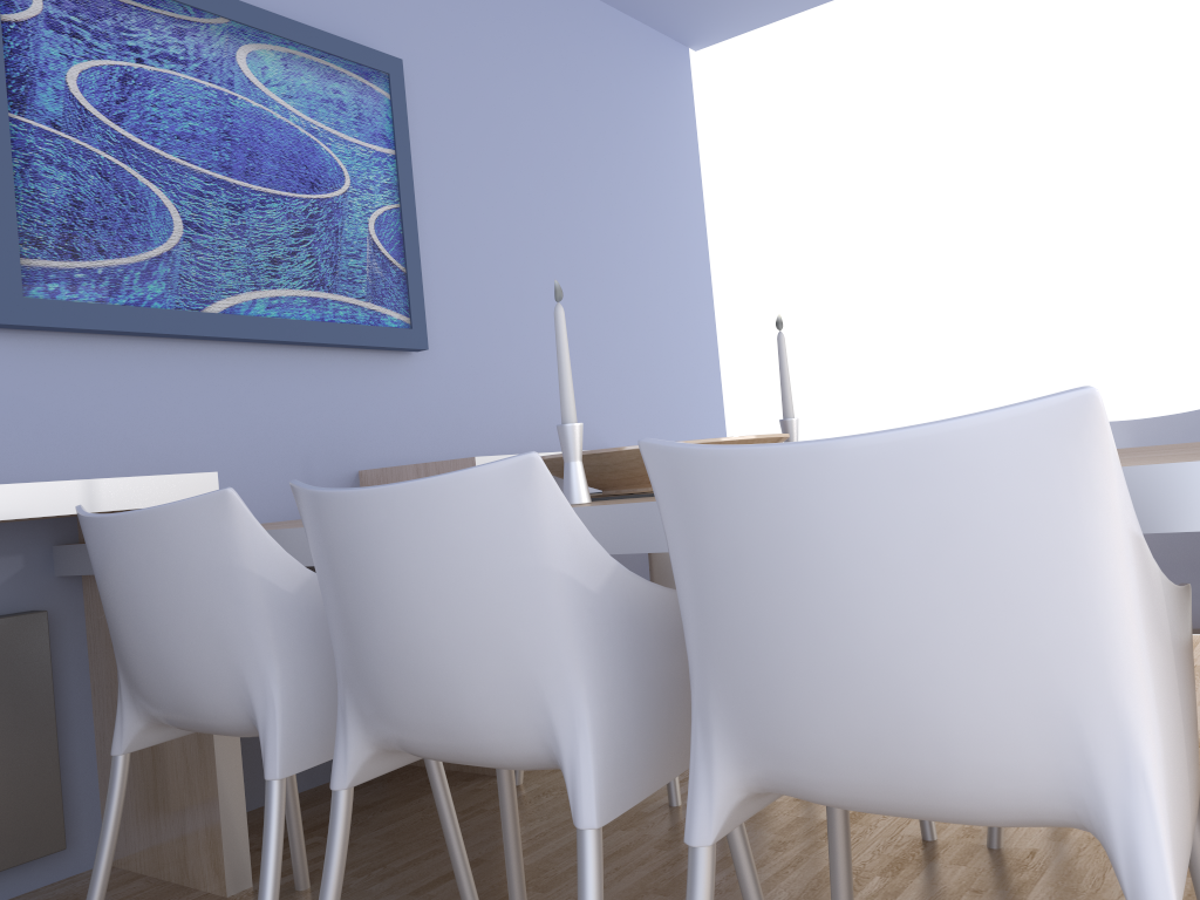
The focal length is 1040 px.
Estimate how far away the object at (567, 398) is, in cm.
159.6
